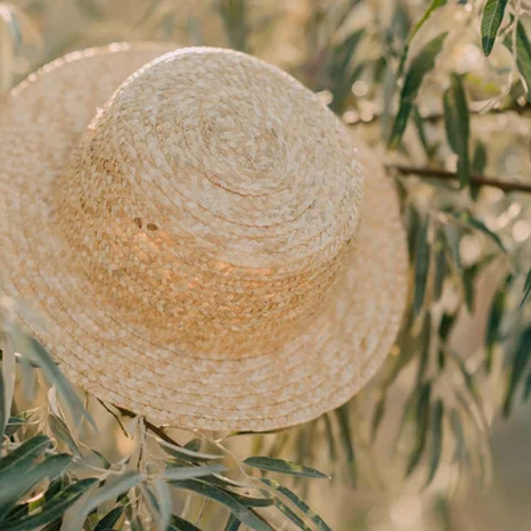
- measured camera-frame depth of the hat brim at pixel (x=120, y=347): 34.1in
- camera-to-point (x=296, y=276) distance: 34.0in
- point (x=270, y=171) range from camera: 34.0in
